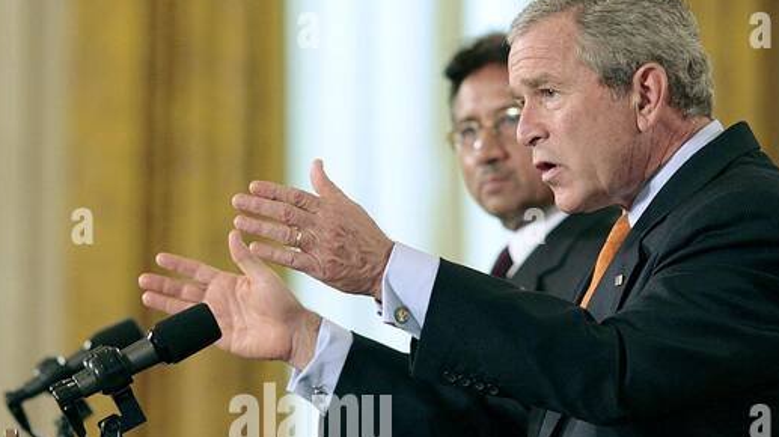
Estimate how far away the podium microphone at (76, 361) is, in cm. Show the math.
Opposite edges: (5, 403), (138, 321)
Physical span across the view ≈ 16.6 cm
Span in the image = √((138 - 5)² + (403 - 321)²) = 156 px
Focal length ≈ 3980 px
Depth = focal length × physical span / span in the image = 3980 × 16.6 / 156 = 423.5 cm
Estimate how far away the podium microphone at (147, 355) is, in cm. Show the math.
Opposite edges: (54, 400), (215, 315)
Physical span across the view ≈ 18.5 cm
Span in the image = √((215 - 54)² + (400 - 315)²) = 182 px
Depth = focal length × physical span / span in the image = 3980 × 18.5 / 182 = 404.6 cm
